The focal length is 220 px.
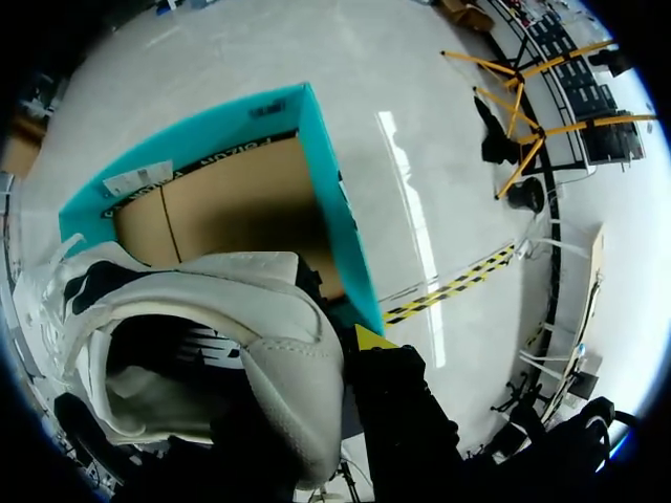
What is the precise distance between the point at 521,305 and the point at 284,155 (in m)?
2.385

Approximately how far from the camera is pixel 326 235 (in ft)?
1.135

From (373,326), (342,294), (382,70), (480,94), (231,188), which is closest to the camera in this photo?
(373,326)

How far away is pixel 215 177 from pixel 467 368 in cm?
213.3

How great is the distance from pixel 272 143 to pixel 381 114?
1082 mm

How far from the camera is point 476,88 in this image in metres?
1.237

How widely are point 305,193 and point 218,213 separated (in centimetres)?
14.2

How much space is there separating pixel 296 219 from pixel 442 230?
118.6 cm

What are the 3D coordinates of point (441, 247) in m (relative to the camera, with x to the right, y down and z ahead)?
(0.654, 0.004, 1.285)

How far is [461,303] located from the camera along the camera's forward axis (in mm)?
1372

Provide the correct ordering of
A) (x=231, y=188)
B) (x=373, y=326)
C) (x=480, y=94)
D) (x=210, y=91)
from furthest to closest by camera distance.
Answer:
1. (x=480, y=94)
2. (x=210, y=91)
3. (x=231, y=188)
4. (x=373, y=326)

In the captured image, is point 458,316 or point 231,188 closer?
point 231,188

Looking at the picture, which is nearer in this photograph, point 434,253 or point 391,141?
point 391,141

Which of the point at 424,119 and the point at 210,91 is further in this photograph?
the point at 424,119

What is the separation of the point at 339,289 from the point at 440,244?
1129 millimetres

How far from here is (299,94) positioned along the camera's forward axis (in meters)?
0.192

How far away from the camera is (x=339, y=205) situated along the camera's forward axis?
22.1cm

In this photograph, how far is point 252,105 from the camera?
0.596 feet

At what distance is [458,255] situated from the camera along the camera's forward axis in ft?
4.333

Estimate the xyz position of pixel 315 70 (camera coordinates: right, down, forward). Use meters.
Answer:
(-0.135, -1.063, 1.022)

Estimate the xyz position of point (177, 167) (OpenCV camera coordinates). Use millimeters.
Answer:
(-231, -116, 245)

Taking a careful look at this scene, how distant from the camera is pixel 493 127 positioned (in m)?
1.256

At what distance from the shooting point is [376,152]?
1.143m
